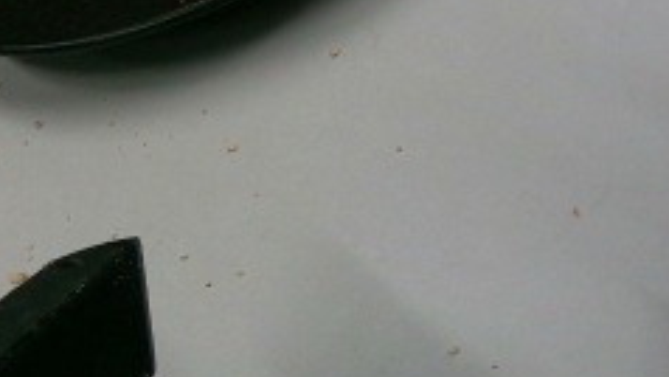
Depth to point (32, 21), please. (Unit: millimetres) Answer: About 195 millimetres
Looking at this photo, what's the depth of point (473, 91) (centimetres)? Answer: About 15.1 centimetres
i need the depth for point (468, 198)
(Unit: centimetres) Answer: About 13.3 centimetres
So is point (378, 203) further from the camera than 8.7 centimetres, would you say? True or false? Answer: True
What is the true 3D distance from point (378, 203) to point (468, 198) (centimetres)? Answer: About 2.0 centimetres
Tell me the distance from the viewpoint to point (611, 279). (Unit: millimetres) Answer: About 112 millimetres
